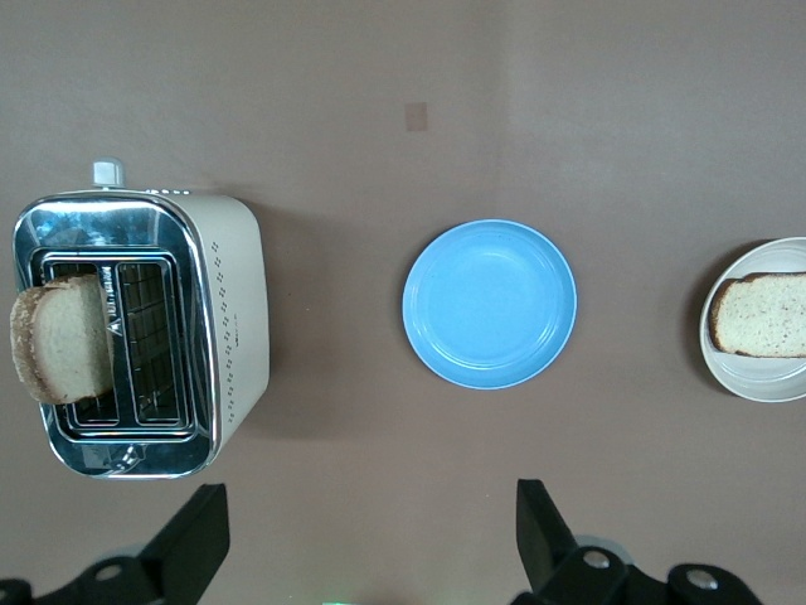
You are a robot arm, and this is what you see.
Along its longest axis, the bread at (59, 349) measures 9.7 cm.
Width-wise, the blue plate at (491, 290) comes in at 19.8 cm.
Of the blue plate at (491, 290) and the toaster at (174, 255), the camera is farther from the blue plate.
